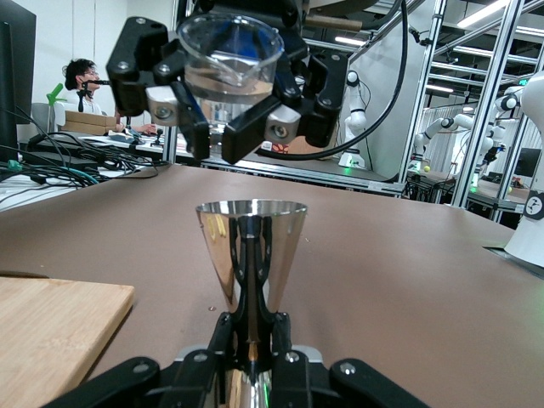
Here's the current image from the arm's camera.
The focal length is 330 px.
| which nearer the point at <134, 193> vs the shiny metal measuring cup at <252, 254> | the shiny metal measuring cup at <252, 254> |
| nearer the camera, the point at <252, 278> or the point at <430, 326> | the point at <252, 278> |
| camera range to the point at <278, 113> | 19 centimetres |
